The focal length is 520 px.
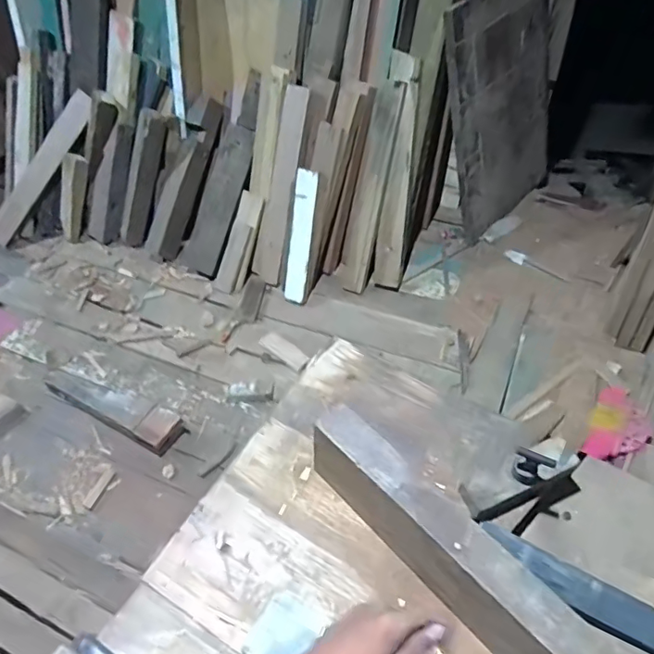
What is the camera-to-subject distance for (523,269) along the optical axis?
1995 millimetres

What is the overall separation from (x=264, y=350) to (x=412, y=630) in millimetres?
1437

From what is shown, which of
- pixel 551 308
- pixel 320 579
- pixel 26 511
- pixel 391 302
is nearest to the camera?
pixel 320 579

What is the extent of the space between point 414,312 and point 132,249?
1.25 metres

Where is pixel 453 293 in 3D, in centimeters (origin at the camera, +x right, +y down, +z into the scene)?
(49.2, -13.2, 203.6)

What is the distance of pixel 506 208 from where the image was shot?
2.30m

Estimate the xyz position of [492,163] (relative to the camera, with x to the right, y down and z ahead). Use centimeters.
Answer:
(66.1, -65.3, 209.1)

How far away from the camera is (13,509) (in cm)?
152.3

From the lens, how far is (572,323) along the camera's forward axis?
1.74 m

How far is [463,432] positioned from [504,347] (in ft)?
3.90

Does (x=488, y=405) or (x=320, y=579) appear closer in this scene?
(x=320, y=579)

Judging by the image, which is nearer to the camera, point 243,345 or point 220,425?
point 220,425

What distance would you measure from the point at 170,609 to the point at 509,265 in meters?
1.80

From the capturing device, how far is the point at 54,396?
1.75 m

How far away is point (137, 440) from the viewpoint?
163.5 centimetres

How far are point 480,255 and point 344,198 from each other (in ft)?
2.00

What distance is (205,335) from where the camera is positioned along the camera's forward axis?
1.94 metres

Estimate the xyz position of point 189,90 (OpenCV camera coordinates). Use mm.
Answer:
(-526, -906, 2002)

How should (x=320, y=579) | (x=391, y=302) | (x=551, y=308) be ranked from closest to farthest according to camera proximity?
(x=320, y=579) < (x=551, y=308) < (x=391, y=302)

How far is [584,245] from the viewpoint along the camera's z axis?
2095mm

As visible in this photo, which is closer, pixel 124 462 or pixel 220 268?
pixel 124 462

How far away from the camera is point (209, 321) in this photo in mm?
1994

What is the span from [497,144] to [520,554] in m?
1.86
